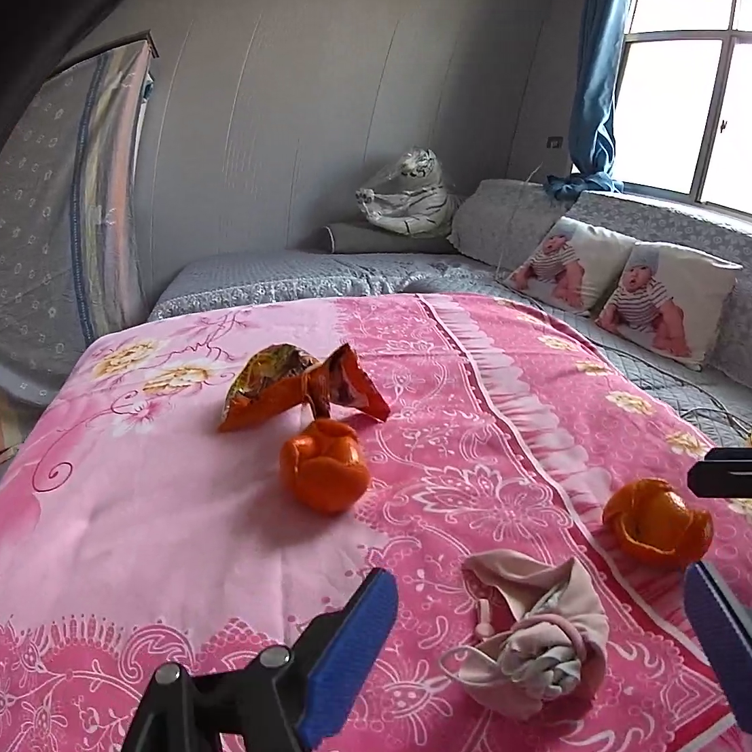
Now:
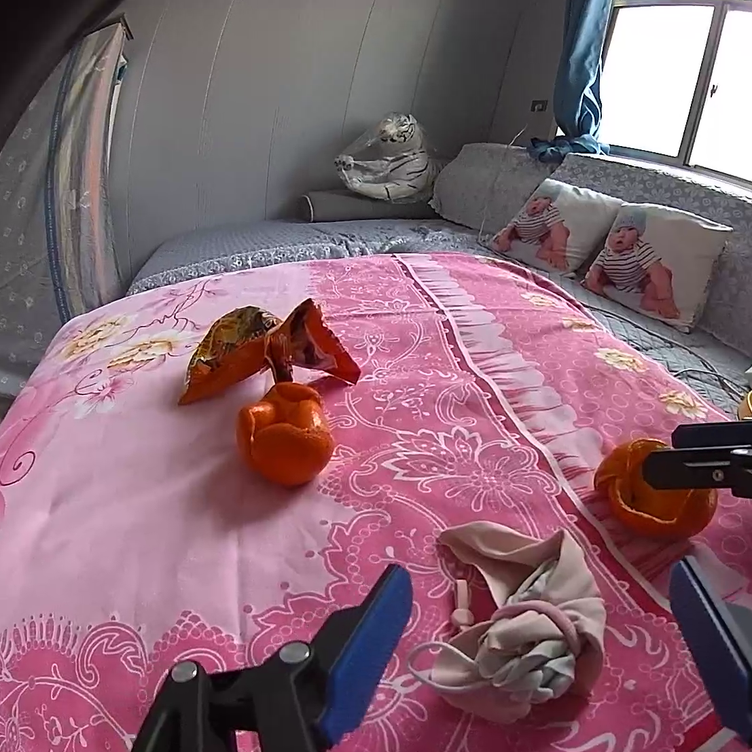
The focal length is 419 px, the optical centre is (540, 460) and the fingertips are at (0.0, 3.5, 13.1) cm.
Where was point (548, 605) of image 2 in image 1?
[559, 617]
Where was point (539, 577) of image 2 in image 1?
[551, 596]
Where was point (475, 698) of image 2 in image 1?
[497, 694]
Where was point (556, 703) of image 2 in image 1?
[564, 703]
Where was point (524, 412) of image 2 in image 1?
[540, 452]
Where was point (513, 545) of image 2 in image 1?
[529, 570]
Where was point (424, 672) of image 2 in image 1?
[454, 672]
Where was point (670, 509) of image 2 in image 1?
[669, 540]
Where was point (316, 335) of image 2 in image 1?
[350, 376]
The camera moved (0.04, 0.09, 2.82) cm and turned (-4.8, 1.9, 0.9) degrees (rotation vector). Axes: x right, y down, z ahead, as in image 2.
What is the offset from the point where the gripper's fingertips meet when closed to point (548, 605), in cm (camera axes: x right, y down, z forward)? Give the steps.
Match in image 1: (559, 617)
Lens distortion: too large to triangulate
Estimated depth ≈ 12.7 cm
Right of the camera ≈ 0.2 cm
Down from the camera ≈ 4.6 cm
Offset = (right, down, depth) − fingertips = (0.2, 4.6, 12.7) − (0.0, 3.5, 13.1) = (0.2, 1.1, -0.4) cm
Is that point where the fingertips would close? yes
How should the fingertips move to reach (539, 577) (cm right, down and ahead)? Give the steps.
Match in image 1: (551, 596)
Lens distortion: too large to triangulate
Estimated depth ≈ 14.0 cm
Right of the camera = (x − centre x) × depth ÷ focal length = (539 − 540) × 14.0 ÷ 419 = 0.0 cm
Down from the camera = (y − centre y) × depth ÷ focal length = (577 − 460) × 14.0 ÷ 419 = 3.9 cm
Offset = (right, down, depth) − fingertips = (0.0, 3.9, 14.0) − (0.0, 3.5, 13.1) = (0.0, 0.4, 0.9) cm
Is that point where the fingertips would close? maybe
